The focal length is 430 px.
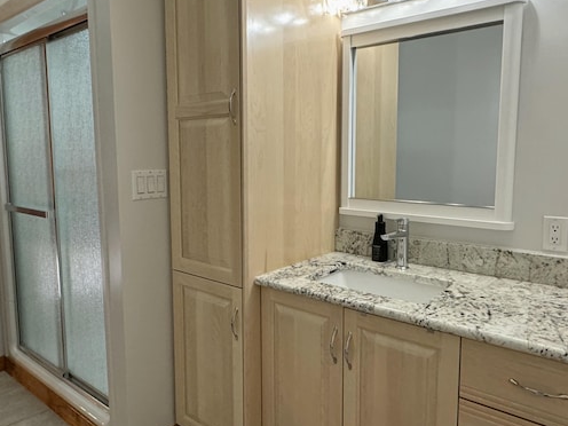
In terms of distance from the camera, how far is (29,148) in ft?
7.59

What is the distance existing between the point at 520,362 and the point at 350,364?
1.65 ft

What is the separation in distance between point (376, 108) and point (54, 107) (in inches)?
60.1

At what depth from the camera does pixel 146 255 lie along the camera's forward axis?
69.7 inches

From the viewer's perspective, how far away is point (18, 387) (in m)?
2.49

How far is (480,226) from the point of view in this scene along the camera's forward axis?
5.37 ft

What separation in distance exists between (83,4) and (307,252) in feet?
4.60

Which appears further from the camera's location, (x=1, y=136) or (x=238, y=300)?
(x=1, y=136)

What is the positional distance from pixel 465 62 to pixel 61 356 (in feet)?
7.76

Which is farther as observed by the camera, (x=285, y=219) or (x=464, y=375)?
(x=285, y=219)

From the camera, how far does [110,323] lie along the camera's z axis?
1.77 meters

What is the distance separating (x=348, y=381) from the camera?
1410 mm

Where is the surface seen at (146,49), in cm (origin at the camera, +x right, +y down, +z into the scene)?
(-54, -64, 169)

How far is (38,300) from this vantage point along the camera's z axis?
242 centimetres

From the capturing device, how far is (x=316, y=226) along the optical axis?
1.89 m

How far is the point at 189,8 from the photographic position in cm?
163

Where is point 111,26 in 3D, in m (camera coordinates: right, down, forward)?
(-0.63, -0.68, 1.57)

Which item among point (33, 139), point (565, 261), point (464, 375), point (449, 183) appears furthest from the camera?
point (33, 139)

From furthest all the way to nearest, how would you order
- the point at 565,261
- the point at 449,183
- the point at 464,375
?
the point at 449,183
the point at 565,261
the point at 464,375

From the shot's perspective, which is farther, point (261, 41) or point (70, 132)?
point (70, 132)

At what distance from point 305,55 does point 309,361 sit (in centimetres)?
117

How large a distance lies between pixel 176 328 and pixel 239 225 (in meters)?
0.62

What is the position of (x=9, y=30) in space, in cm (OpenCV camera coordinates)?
(-147, -98, 231)
